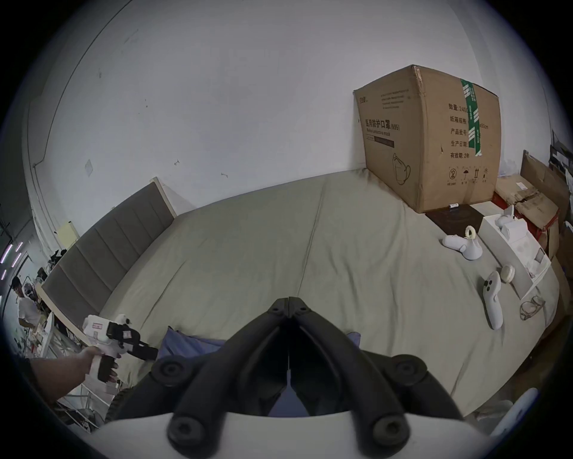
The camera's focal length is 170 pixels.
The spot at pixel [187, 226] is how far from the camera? Around 0.934 metres
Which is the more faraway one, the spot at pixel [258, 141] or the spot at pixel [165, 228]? The spot at pixel [165, 228]
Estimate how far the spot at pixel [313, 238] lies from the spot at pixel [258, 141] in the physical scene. Around 0.746 metres
